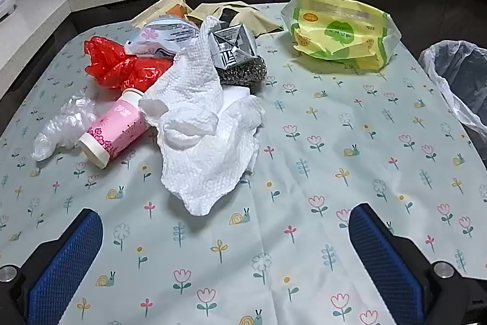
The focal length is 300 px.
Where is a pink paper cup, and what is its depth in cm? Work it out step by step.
Position in the image: (117, 127)
Endpoints: (88, 159), (139, 106)
Size in the image = sqrt((139 - 88)^2 + (159 - 106)^2) = 74 px
Physical size ≈ 7.9 cm
Depth = focal length * physical size / size in the image = 300 * 7.9 / 74 = 32.0 cm
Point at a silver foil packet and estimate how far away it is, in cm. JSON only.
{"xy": [233, 43], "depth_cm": 34.0}
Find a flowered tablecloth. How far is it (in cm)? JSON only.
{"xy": [222, 272], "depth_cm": 23.2}
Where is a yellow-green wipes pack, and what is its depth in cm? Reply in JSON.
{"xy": [342, 34], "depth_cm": 42.0}
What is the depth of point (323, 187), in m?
0.279
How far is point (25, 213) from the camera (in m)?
0.293
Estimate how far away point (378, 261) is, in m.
0.083
